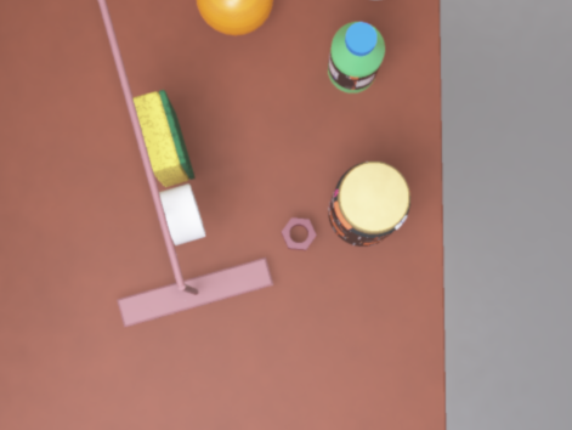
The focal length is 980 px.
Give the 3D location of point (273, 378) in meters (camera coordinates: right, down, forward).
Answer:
(-0.013, 0.173, 1.035)

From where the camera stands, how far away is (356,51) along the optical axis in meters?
0.955

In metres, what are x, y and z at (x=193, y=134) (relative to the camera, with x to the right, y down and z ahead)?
(-0.098, -0.086, 1.063)

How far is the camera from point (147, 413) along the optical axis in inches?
40.56

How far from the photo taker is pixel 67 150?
1060 mm

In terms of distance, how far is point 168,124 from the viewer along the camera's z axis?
92.6 centimetres

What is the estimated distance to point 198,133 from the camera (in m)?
1.064

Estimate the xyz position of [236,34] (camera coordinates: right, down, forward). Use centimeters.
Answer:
(-5.2, -18.9, 104.1)

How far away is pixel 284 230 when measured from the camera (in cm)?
103.6

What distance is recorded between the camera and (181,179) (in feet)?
3.305

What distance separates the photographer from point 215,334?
1040 mm

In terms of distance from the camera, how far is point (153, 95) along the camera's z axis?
92.8 centimetres
